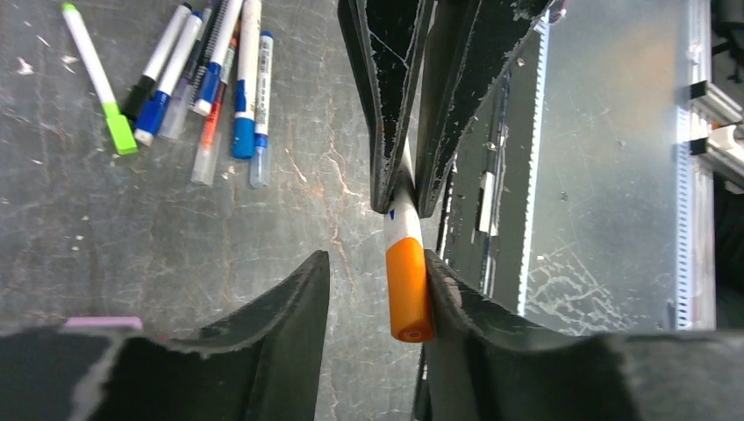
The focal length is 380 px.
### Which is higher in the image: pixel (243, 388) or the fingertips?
The fingertips.

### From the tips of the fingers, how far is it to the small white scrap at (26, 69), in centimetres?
27.7 centimeters.

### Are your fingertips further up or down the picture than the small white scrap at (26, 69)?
Down.

